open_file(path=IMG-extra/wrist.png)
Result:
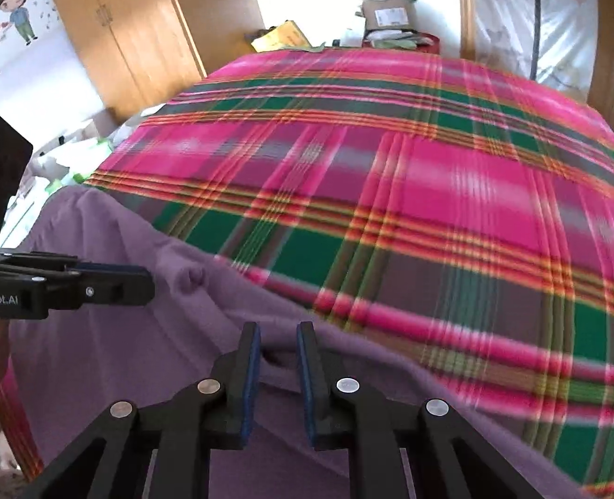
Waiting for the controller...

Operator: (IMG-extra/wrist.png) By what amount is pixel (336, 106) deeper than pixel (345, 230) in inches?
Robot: 4.1 inches
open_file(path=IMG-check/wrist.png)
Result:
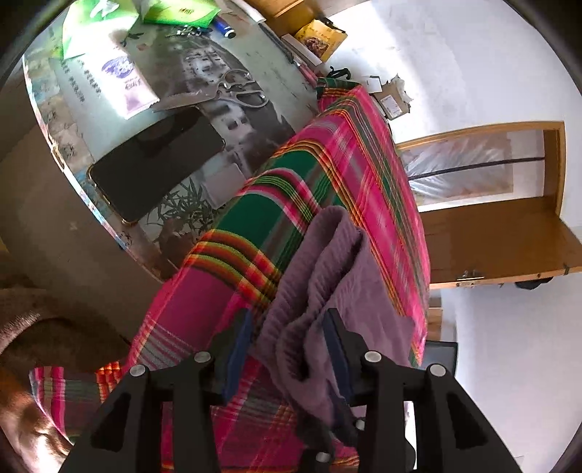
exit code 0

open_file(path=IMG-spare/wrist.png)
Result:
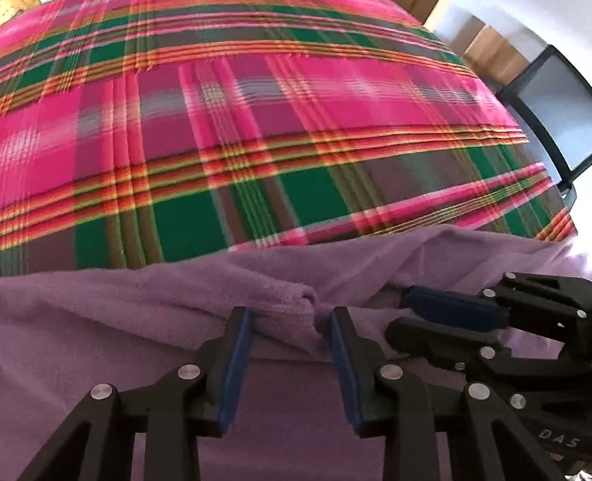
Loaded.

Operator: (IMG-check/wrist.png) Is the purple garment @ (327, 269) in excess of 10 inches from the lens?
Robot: No
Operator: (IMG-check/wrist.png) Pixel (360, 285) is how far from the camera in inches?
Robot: 7.5 inches
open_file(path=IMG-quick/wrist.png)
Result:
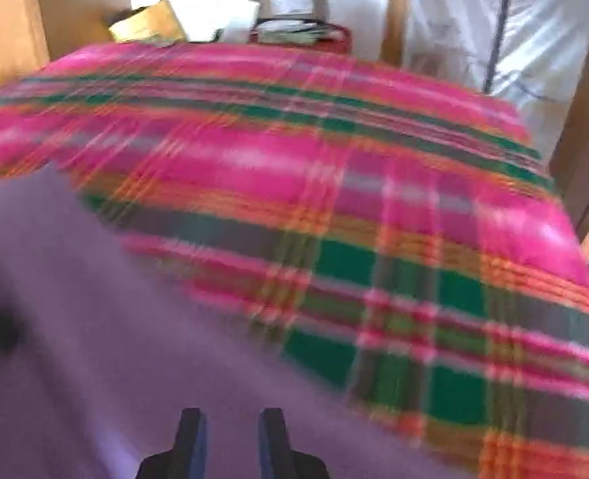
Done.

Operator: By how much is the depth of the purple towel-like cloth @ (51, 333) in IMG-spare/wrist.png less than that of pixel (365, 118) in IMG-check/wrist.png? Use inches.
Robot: 10.0 inches
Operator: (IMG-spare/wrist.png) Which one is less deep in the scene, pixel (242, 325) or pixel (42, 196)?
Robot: Pixel (242, 325)
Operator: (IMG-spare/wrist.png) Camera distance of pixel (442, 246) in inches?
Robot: 6.9 inches
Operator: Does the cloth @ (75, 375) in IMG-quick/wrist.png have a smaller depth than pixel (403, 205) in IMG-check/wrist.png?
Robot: Yes
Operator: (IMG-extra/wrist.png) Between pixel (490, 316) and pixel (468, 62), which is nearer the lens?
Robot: Pixel (490, 316)
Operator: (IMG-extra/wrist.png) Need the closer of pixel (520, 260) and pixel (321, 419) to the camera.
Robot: Pixel (321, 419)
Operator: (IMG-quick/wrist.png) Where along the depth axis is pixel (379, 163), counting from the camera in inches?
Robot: 14.3 inches
